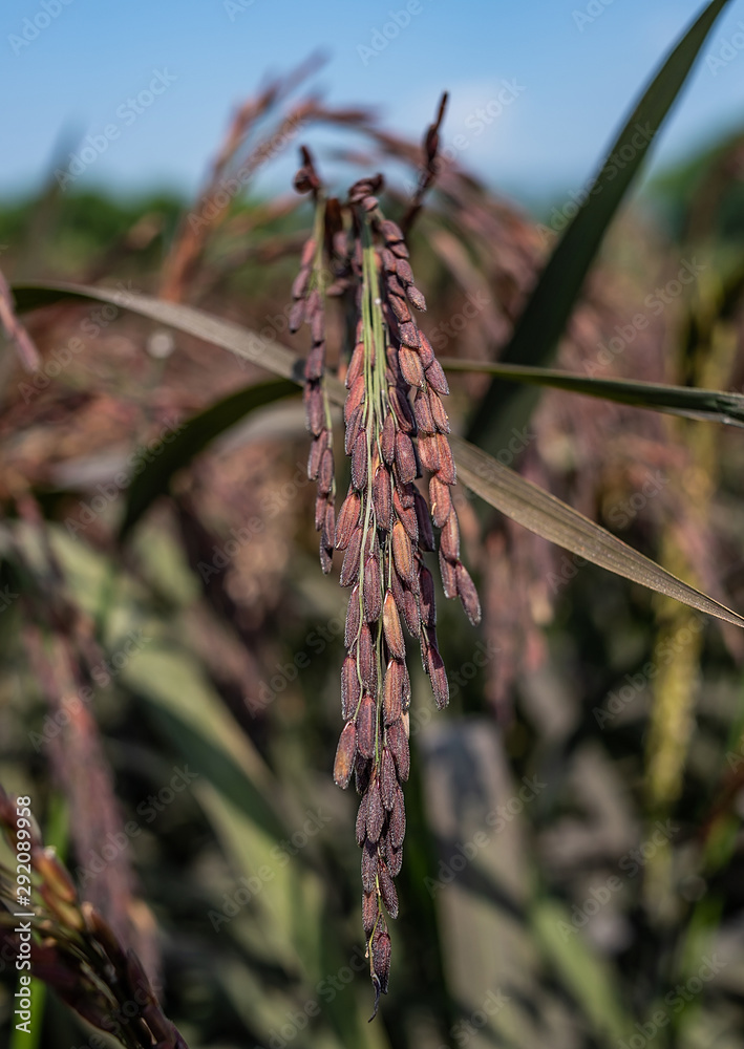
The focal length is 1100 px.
**Longest visible extent of the dark purple seed husk at pixel (381,957), in cm?**
About 1 centimeter.

